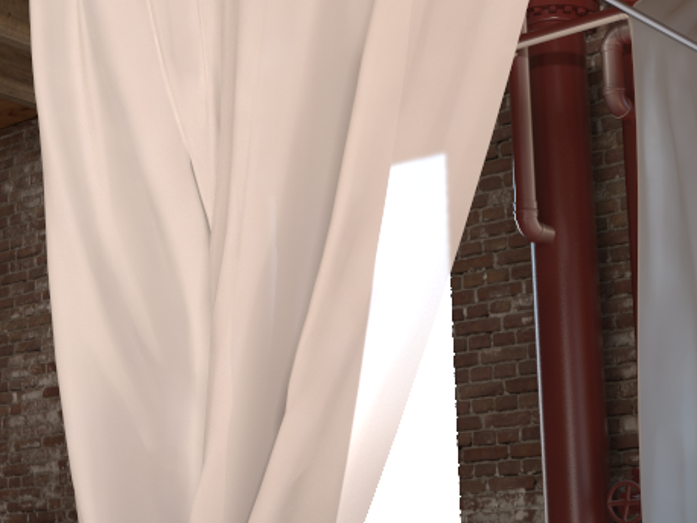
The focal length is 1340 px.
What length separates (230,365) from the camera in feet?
4.53

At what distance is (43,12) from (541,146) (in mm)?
3649

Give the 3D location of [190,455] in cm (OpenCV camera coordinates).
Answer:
(-17, 21, 151)

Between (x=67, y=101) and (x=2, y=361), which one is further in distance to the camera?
(x=2, y=361)

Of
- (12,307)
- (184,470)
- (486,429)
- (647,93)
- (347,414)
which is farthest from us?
(12,307)

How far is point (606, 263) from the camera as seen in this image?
205 inches

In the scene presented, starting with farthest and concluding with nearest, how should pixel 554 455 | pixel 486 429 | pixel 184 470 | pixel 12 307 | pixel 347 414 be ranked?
pixel 12 307
pixel 486 429
pixel 554 455
pixel 184 470
pixel 347 414

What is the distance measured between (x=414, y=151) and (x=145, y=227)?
390 millimetres

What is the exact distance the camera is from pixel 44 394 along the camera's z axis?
24.6ft

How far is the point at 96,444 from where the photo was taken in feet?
4.87

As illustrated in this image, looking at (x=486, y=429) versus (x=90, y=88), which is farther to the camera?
(x=486, y=429)

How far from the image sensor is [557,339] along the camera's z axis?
4.95m

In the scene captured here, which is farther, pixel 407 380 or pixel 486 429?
pixel 486 429

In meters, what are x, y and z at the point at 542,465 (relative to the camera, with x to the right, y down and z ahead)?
(0.73, 0.77, 4.96)

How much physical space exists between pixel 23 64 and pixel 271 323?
18.5 feet

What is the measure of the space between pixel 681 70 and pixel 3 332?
5.55 metres

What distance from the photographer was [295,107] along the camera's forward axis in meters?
1.39

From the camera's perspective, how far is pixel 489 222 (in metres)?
5.62

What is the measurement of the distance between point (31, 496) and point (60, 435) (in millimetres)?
399

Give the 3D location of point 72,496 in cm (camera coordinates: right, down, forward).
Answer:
(-142, 123, 725)

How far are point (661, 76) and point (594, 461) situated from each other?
7.37 ft

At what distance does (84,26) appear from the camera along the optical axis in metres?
1.60

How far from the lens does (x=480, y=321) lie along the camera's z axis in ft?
18.3
